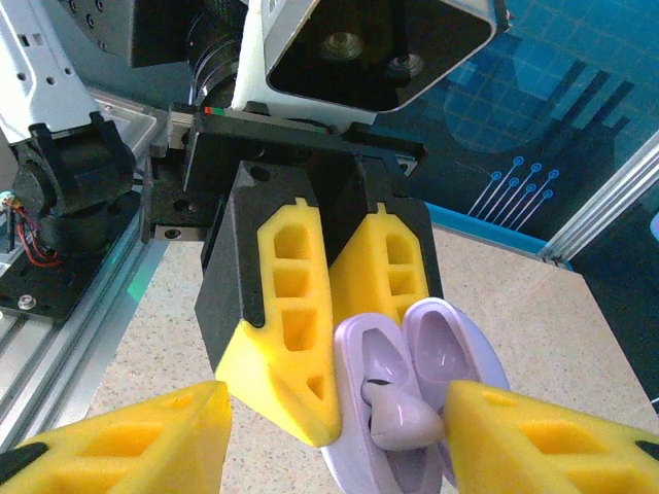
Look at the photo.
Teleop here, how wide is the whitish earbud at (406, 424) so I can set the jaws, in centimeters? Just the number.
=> 1.3
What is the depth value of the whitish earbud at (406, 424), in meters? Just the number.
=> 0.082
